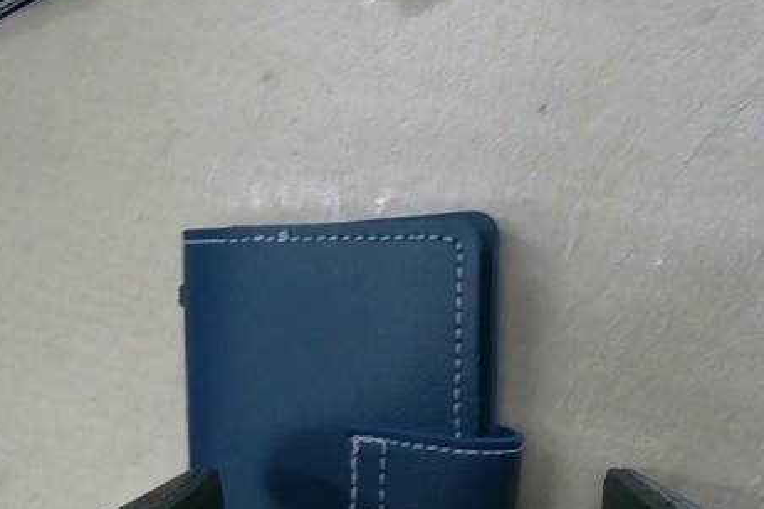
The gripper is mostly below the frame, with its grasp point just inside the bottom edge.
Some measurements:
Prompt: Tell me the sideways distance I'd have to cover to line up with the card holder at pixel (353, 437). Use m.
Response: 0.011 metres left

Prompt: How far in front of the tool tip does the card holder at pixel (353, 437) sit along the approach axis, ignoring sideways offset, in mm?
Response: approximately 9 millimetres

